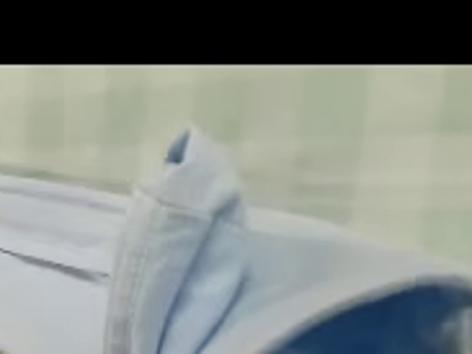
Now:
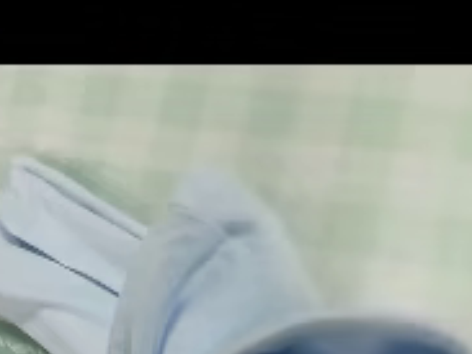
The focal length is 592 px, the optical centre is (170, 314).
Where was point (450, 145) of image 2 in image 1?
[422, 114]
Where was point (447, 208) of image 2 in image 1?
[426, 198]
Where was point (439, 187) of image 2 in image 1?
[414, 171]
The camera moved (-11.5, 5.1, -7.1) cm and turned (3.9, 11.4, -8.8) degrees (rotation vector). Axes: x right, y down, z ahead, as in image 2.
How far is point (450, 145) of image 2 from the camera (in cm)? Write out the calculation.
Match in image 1: (422, 114)
Lens distortion: small
With the camera's turn undone = (422, 114) rotated by (-3.9, -11.4, 8.8) degrees = (311, 198)
Disparity in x = 311 - 450 = -139 px
Pixels from centre = 311 - 170 = 141 px
Depth = (focal length * move right - pixels from centre * move ahead) / disparity = (592 * (-11.5) - 141 * (-7.1)) / (-139) = (-6808 - (-1001.1)) / (-139) = -5806.9 / (-139) = 41.8 cm
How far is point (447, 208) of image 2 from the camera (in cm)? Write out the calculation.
Match in image 1: (426, 198)
Lens distortion: small
With the camera's turn undone = (426, 198) rotated by (-3.9, -11.4, 8.8) degrees = (305, 274)
Disparity in x = 305 - 447 = -142 px
Pixels from centre = 305 - 170 = 135 px
Depth = (focal length * move right - pixels from centre * move ahead) / disparity = (592 * (-11.5) - 135 * (-7.1)) / (-142) = (-6808 - (-958.5)) / (-142) = -5849.5 / (-142) = 41.2 cm
